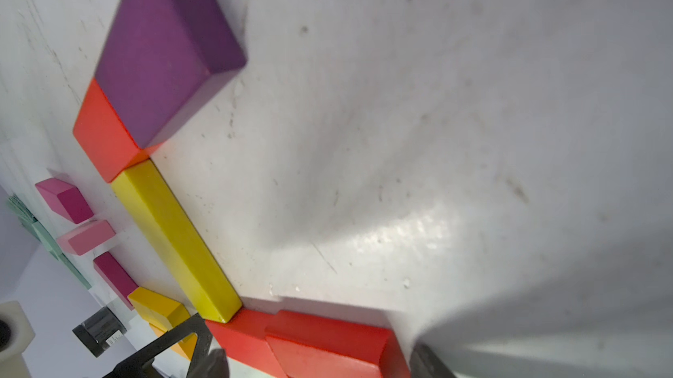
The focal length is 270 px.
required lateral move for the red block located at (x=347, y=358) ... right
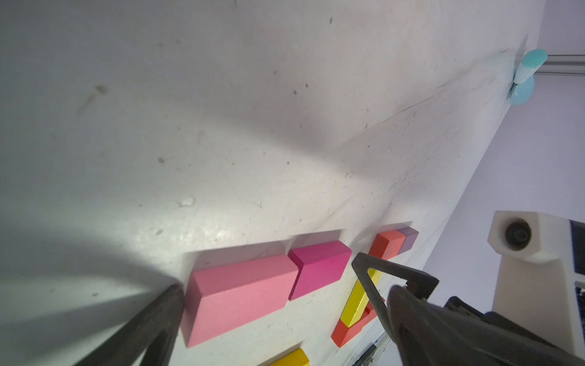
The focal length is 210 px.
required lateral move for the long yellow block located at (x=358, y=300) ... right
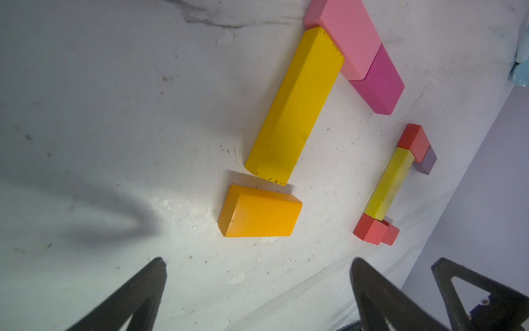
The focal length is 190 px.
required lateral move for the red block located at (x=370, y=230) ... right
